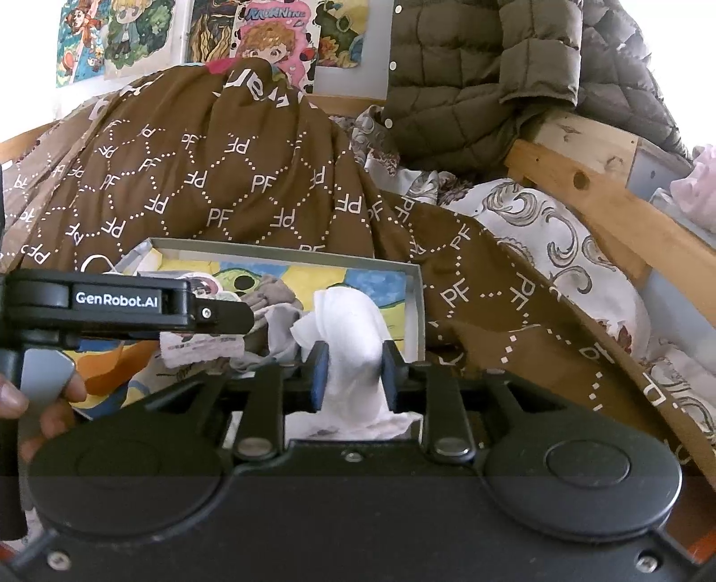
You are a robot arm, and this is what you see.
the white floral sheet @ (550, 241) camera distance - 33.4 centimeters
estimated depth of the spot at (353, 493) - 4.5 centimeters
the spot at (160, 24)-the spot at (261, 115) closer to camera - the spot at (261, 115)
the spot at (494, 10) rearward offset from the spot at (551, 36) - 10.2 centimeters
range the white floral sheet @ (550, 241) to the spot at (261, 115) - 46.1 centimeters
camera range to the spot at (571, 257) - 31.1 centimeters
